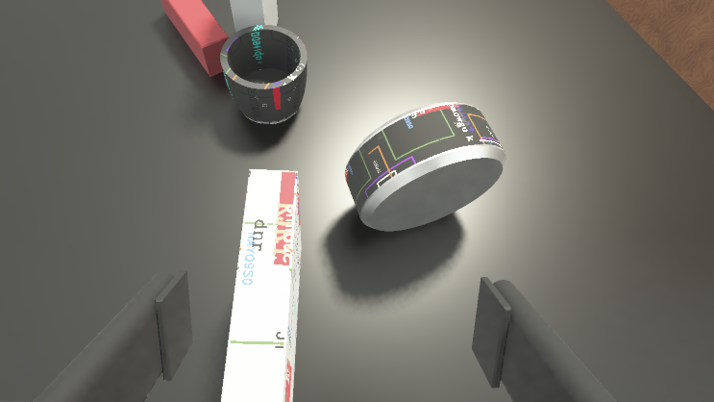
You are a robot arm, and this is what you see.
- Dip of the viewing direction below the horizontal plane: 63 degrees
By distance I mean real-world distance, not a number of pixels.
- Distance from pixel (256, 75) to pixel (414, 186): 16.4cm
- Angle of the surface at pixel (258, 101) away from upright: 2 degrees
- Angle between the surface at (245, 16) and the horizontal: 90 degrees
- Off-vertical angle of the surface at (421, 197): 0 degrees
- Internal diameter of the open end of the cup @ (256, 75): 4.7cm
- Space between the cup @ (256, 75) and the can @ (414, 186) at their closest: 6.9cm
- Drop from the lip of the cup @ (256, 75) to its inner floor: 3.3cm
